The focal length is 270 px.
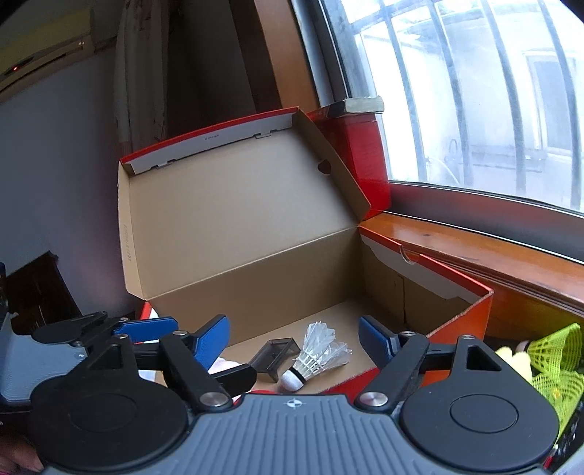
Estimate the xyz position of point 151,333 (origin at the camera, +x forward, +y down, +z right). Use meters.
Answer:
(0.187, 0.061, -0.113)

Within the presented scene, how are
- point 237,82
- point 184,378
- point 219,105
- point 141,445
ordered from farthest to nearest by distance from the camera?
1. point 219,105
2. point 237,82
3. point 184,378
4. point 141,445

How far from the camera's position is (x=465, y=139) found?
0.413 metres

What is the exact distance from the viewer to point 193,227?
372 mm

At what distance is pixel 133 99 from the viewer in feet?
2.358

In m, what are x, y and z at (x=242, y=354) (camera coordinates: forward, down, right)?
(0.369, 0.144, -0.075)

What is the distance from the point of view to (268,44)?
0.426 meters

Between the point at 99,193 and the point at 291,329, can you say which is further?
the point at 99,193

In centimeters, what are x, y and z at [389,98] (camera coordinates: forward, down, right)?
(52.1, -35.8, 21.6)

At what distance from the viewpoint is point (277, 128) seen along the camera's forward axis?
457 millimetres

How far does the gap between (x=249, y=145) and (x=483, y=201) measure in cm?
40.3

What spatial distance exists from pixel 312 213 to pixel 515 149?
1.266 feet

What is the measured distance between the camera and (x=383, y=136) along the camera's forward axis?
58.3cm

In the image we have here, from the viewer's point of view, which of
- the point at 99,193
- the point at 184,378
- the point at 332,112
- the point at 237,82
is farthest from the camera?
the point at 99,193

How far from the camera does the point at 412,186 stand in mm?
468

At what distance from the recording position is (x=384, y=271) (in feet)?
1.181

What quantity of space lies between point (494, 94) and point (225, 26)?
665 millimetres

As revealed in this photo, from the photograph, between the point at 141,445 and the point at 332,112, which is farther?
the point at 332,112

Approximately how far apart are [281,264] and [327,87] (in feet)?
1.348

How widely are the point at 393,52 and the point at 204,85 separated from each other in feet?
2.183

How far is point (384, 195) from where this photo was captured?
49.4cm

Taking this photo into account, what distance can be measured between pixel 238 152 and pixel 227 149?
0.021 meters

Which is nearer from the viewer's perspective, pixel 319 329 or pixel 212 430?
pixel 212 430
